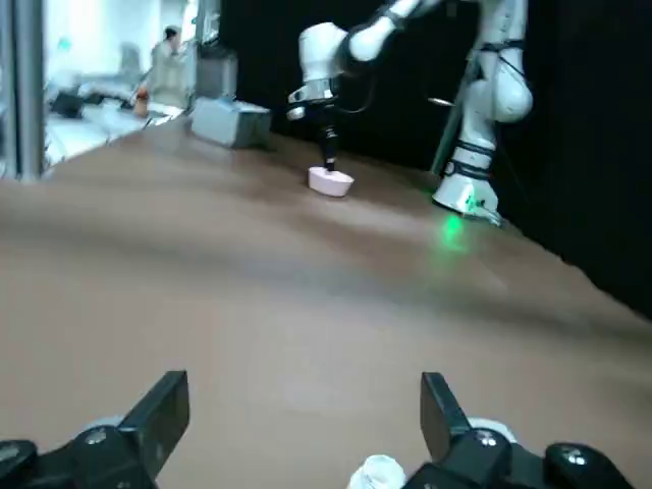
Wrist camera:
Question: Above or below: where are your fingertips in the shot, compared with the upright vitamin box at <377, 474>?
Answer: above

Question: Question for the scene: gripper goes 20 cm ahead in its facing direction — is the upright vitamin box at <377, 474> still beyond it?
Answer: no

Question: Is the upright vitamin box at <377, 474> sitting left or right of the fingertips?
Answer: right

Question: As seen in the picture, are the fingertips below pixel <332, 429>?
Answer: no

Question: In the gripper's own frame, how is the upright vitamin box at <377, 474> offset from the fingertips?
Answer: right 3.7 cm, then down 9.2 cm, then forward 6.8 cm

